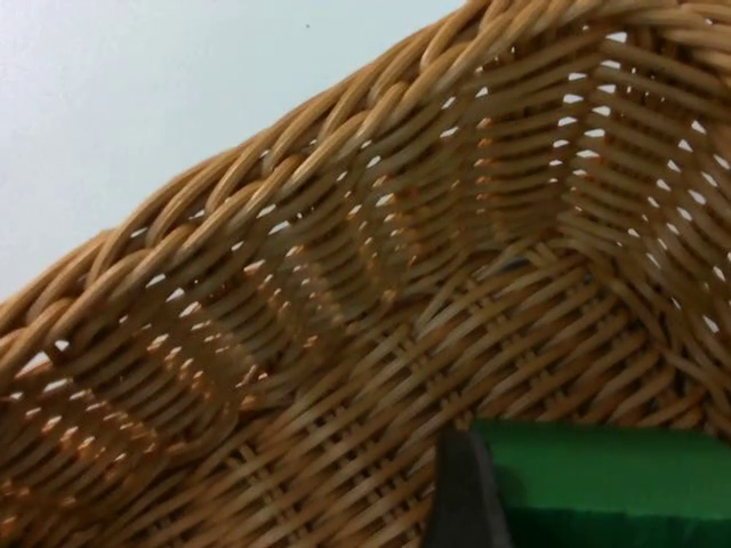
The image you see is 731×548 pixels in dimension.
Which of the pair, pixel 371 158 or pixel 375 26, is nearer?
pixel 371 158

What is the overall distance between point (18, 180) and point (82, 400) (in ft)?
0.33

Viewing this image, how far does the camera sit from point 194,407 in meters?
0.16

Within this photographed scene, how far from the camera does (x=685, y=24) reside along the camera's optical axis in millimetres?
130

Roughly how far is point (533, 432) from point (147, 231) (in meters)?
0.09

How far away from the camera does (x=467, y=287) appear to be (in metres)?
0.18

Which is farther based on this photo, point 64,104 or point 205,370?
point 64,104

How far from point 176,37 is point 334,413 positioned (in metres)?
0.13

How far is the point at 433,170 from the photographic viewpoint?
0.486 ft

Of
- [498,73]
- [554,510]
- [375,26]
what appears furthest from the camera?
[375,26]

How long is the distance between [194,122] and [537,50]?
11.3cm

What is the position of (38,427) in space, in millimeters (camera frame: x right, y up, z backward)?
(-64, -26, -138)

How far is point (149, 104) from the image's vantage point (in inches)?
8.42

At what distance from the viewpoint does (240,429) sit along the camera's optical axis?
17.1 cm

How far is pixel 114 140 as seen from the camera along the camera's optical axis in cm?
21.1

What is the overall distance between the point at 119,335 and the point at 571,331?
0.10 meters

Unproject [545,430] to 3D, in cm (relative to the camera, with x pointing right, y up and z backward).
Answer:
(3.8, -2.9, -14.7)

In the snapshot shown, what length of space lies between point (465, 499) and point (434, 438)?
73mm

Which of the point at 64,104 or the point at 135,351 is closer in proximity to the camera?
the point at 135,351

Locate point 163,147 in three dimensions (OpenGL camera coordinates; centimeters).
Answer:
(-6.0, 4.4, -20.9)

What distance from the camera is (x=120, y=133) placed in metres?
0.21

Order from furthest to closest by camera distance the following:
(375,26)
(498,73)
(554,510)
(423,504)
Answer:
(375,26) > (423,504) > (498,73) > (554,510)

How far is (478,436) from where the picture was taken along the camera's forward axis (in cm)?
11.7
